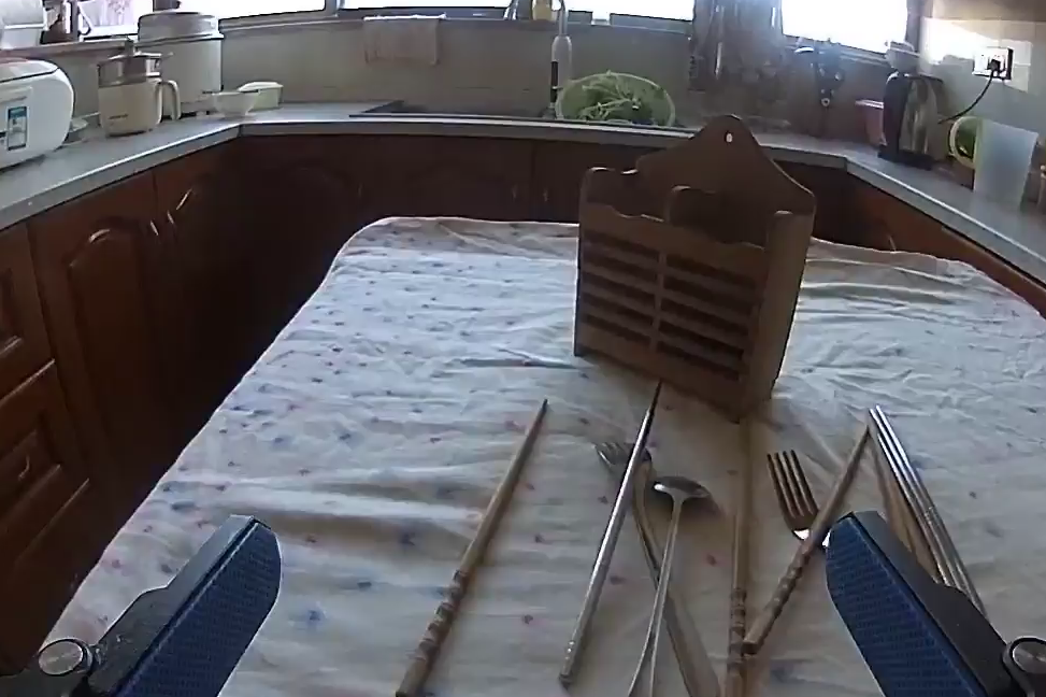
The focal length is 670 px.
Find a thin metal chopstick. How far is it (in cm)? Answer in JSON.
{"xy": [947, 559], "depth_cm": 28.5}
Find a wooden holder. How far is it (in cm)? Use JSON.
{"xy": [697, 239], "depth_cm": 40.1}
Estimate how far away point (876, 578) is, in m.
0.087
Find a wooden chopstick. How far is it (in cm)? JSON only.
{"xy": [433, 637], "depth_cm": 24.0}
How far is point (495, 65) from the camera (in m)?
1.833
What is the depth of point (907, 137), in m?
1.387
